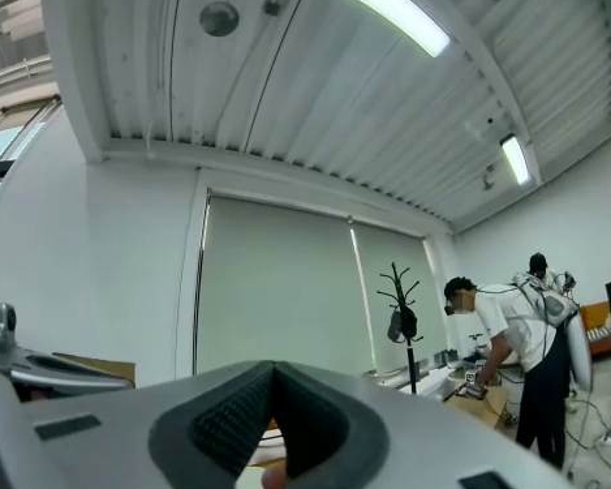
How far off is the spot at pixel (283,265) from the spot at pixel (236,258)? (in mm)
447 millimetres

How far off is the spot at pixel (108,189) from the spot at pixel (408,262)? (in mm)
3681 millimetres

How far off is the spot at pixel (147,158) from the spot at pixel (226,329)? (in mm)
1664 millimetres

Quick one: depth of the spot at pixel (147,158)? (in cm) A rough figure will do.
138 centimetres

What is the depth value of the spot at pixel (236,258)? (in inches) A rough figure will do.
65 inches

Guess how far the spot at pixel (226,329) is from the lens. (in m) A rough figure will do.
1.35 metres

